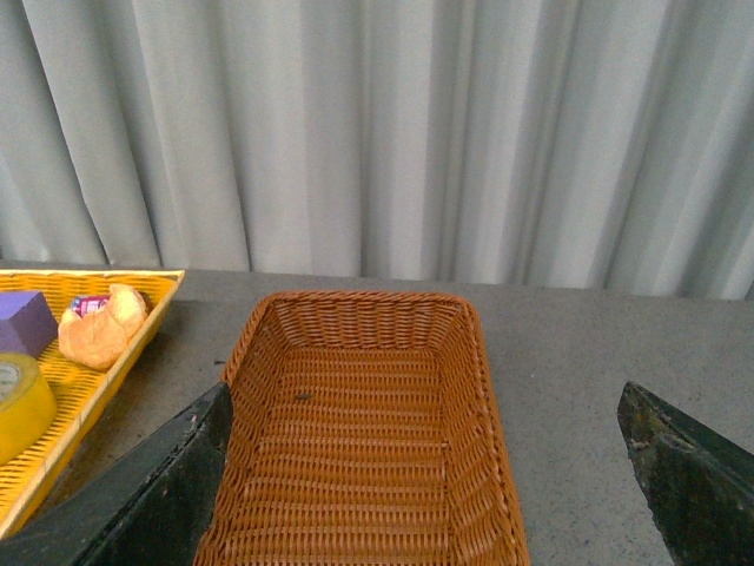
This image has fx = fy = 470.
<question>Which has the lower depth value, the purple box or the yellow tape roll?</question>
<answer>the yellow tape roll</answer>
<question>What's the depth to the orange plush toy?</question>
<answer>roughly 49.6 cm</answer>
